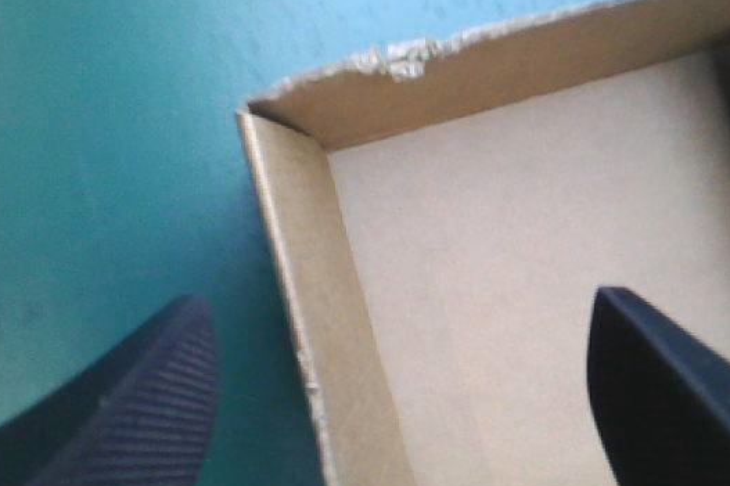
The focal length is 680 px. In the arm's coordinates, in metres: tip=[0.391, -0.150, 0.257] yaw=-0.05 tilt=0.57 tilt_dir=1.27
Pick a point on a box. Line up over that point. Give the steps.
Box: pixel (453, 187)
Where the gripper would land: (351, 316)
Error right in the picture ≈ 0.047 m
Error up in the picture ≈ 0.050 m
Picture right, in the arm's axes = (cos(yaw), sin(yaw)) = (cos(-0.05), sin(-0.05)) = (0.999, -0.050)
Picture up, in the arm's axes = (-sin(yaw), cos(yaw)) = (0.050, 0.999)
Move = error right · picture right + error up · picture up = 0.047 · (0.999, -0.050) + 0.050 · (0.050, 0.999) = (0.049, 0.048) m
New position = tip + move = (0.391, -0.150) + (0.049, 0.048) = (0.440, -0.102) m
Distance to move = √(0.049² + 0.048²) = 0.069 m
Lined up already (within 0.02 m)? 0.069 ≥ 0.02, so no
